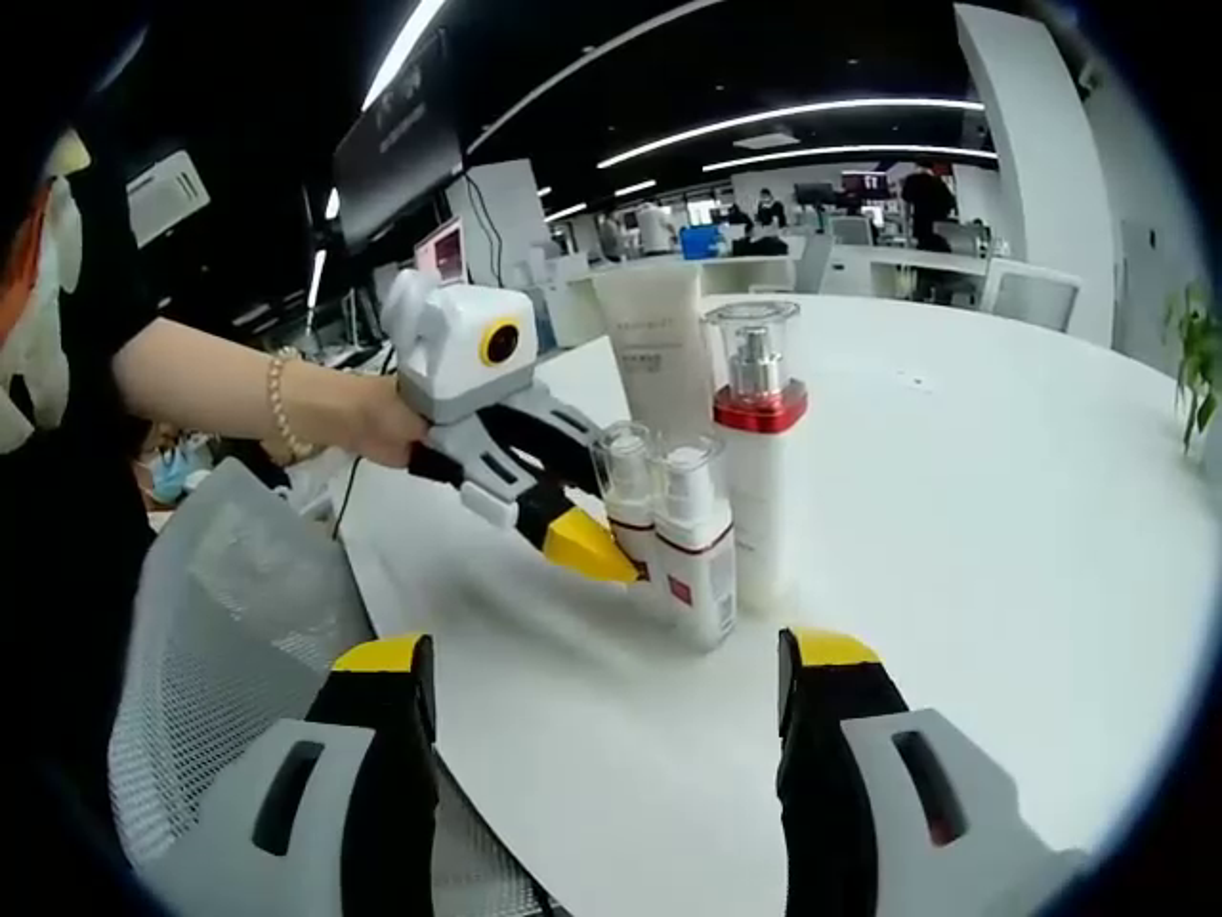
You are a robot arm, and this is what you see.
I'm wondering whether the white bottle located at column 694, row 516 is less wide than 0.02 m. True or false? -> False
